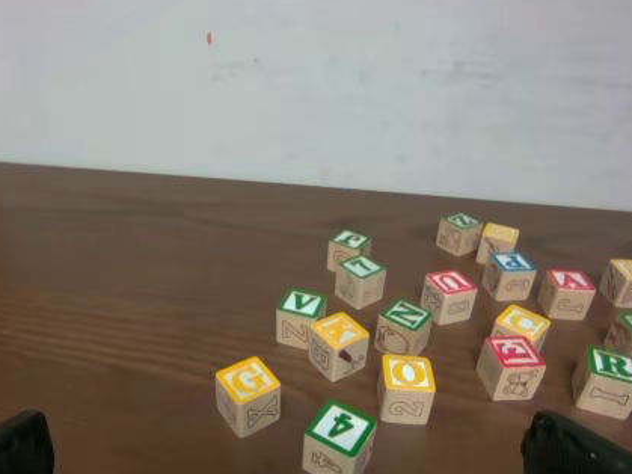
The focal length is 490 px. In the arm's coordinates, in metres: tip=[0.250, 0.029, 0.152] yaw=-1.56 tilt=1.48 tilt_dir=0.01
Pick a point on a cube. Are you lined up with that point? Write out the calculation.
Cube: at (607, 379)
Going straight down, the gripper lands: below the picture
Offset right in the picture ~ 0.205 m
Offset up in the picture ~ 0.156 m
Picture right, in the arm's axes = (cos(yaw), sin(yaw)) = (cos(-1.56), sin(-1.56)) = (0.011, -1.000)
Picture up, in the arm's axes = (-sin(yaw), cos(yaw)) = (1.000, 0.011)
Move = offset right * picture right + offset up * picture up = 0.205 * (0.011, -1.000) + 0.156 * (1.000, 0.011) = (0.158, -0.203) m
New position = tip + move = (0.250, 0.029) + (0.158, -0.203) = (0.408, -0.174) m
Length of the move = sqrt(0.158**2 + (-0.203)**2) = 0.257 m
Lined up (within 0.02 m)? 0.257 >= 0.02, so no
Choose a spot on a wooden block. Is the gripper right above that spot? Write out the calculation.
Wooden block: at (338, 437)
Going straight down, the gripper lands: below the picture
Offset right in the picture ~ 0.034 m
Offset up in the picture ~ 0.111 m
Picture right, in the arm's axes = (cos(yaw), sin(yaw)) = (cos(-1.56), sin(-1.56)) = (0.011, -1.000)
Picture up, in the arm's axes = (-sin(yaw), cos(yaw)) = (1.000, 0.011)
Move = offset right * picture right + offset up * picture up = 0.034 * (0.011, -1.000) + 0.111 * (1.000, 0.011) = (0.111, -0.033) m
New position = tip + move = (0.250, 0.029) + (0.111, -0.033) = (0.361, -0.004) m
Length of the move = sqrt(0.111**2 + (-0.033)**2) = 0.116 m
Lined up (within 0.02 m)? 0.116 >= 0.02, so no
